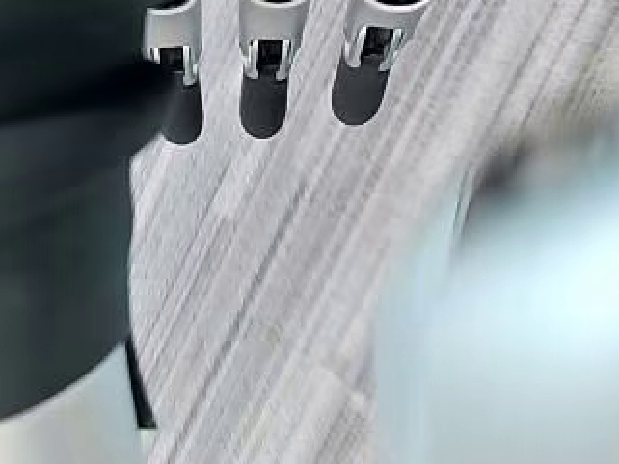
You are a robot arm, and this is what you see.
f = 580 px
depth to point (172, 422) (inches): 28.3
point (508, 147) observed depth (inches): 22.6
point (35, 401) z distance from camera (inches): 2.3
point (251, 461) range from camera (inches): 26.6
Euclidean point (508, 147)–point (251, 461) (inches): 17.1
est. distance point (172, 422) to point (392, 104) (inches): 18.0
